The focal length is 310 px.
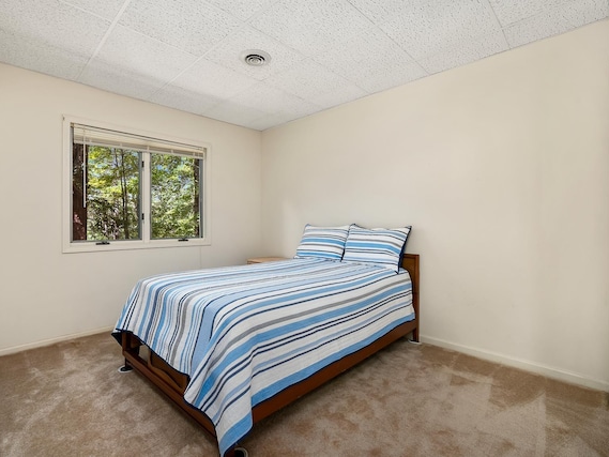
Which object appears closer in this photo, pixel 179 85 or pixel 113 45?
pixel 113 45

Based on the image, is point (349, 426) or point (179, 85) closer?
point (349, 426)

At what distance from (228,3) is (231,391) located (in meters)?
2.14

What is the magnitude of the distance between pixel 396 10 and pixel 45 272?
3475mm

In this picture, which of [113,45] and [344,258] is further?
[344,258]

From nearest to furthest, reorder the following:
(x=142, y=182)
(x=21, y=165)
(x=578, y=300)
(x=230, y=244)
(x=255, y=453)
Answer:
1. (x=255, y=453)
2. (x=578, y=300)
3. (x=21, y=165)
4. (x=142, y=182)
5. (x=230, y=244)

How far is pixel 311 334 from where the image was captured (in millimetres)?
1789

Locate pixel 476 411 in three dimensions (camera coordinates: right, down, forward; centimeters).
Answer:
(99, 106, 179)

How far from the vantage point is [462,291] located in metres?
2.62

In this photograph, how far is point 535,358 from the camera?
7.41 feet

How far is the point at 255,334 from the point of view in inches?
60.0

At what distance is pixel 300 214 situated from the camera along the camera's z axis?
3.97 metres

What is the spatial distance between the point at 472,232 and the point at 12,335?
3.93 meters

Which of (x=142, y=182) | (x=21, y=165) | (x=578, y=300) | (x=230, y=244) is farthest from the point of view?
(x=230, y=244)

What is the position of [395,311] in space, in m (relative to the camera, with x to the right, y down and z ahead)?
(0.74, 0.68, 2.53)

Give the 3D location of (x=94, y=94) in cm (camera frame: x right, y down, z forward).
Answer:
(-203, -130, 302)

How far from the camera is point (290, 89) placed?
10.1 ft

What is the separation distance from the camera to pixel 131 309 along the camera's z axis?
7.19 feet

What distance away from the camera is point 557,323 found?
218 centimetres

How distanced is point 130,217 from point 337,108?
2.60 m

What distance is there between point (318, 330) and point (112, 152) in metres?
2.87

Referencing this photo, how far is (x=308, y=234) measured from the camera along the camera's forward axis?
3488 mm

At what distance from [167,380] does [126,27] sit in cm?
229
